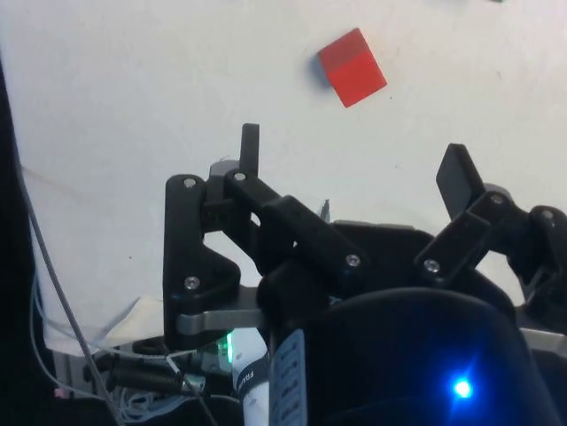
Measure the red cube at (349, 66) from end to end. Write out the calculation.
True size ≈ 6.8 cm
Edges: (335, 40), (366, 97)
Size in pixels = sqrt((366 - 335)^2 + (97 - 40)^2) = 65 px
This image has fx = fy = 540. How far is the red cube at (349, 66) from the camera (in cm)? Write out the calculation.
Depth = focal length * true size / size in pixels = 540 * 6.8 / 65 = 56.5 cm
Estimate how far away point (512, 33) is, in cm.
59.3
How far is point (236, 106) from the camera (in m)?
0.614
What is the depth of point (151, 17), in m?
0.535
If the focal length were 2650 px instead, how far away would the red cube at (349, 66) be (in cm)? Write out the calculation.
Depth = focal length * true size / size in pixels = 2650 * 6.8 / 65 = 277.2 cm
